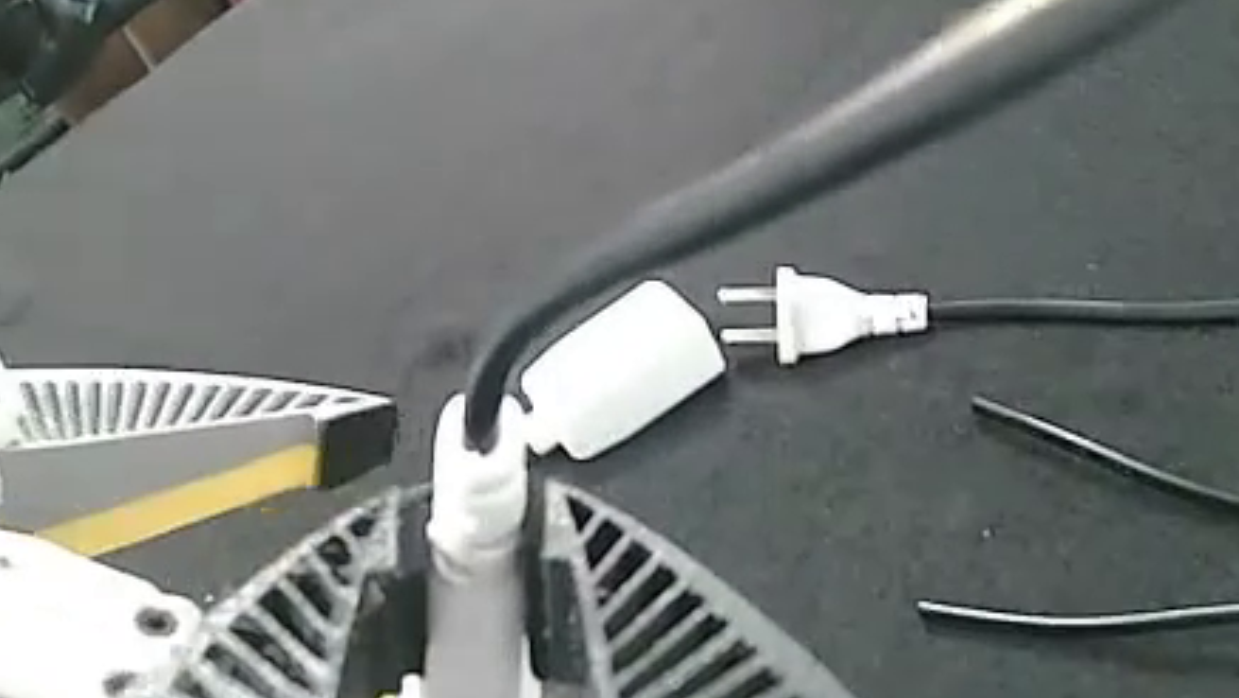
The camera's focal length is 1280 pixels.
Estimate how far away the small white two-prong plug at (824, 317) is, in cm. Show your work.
Physical size ≈ 2.0 cm
Edge pixels: (814, 275), (832, 349)
Size in pixels = √((832 − 814)² + (349 − 275)²) = 76 px
Depth = focal length × physical size ÷ size in pixels = 1280 × 2.0 ÷ 76 = 33.7 cm
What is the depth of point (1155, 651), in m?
0.251
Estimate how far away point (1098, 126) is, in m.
0.377
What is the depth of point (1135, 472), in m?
0.282
